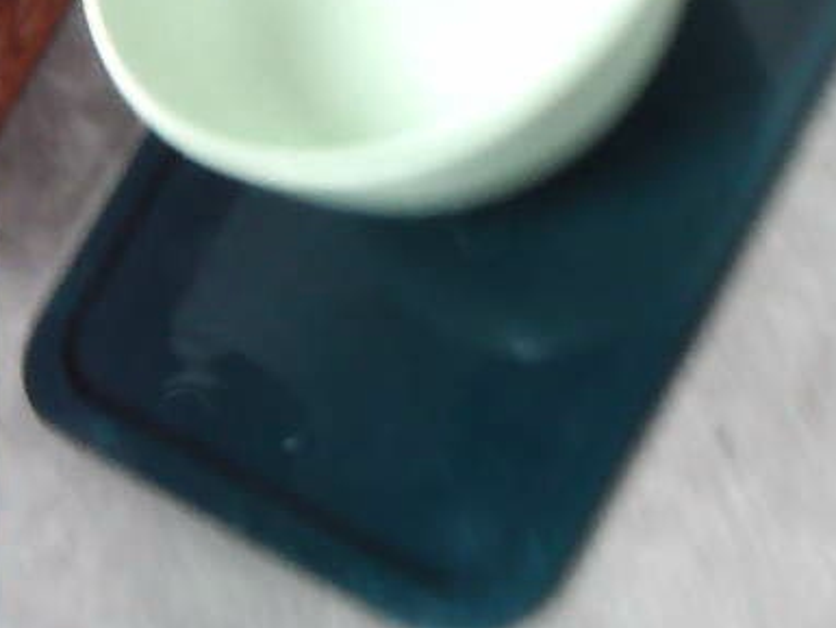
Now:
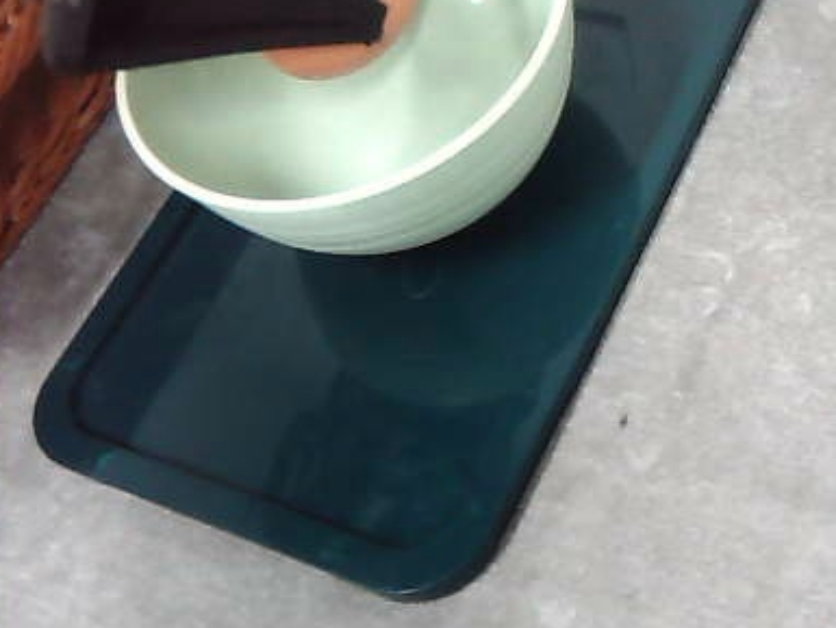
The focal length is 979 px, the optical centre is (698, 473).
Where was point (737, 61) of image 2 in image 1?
out of view
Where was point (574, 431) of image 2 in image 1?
[665, 452]
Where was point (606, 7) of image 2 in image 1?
out of view
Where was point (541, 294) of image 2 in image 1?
[627, 256]
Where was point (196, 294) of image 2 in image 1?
[207, 218]
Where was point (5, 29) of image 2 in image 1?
out of view
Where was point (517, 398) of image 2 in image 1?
[592, 397]
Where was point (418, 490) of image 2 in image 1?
[468, 506]
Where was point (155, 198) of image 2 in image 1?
hidden
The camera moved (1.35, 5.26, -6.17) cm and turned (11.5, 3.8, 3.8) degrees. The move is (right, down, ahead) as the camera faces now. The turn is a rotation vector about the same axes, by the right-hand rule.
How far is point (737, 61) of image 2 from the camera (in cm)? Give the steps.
In image 1: out of view, so can't triangulate
Depth by eye ≈ 33.0 cm
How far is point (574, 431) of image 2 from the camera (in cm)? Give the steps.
In image 1: (665, 452)
Lens distortion: small
Corrected for the turn = (665, 452) rotated by (-11.5, -3.8, -3.8) degrees = (604, 655)
Disparity in y = 655 − 431 = 224 px
Pixels from centre = 655 − 473 = 182 px
Depth = (focal length × move down − pixels from centre × move ahead) / disparity = (979 × 5.26 − 182 × (-6.17)) / 224 = (5149.54 − (-1122.94)) / 224 = 6272.48 / 224 = 28.0 cm
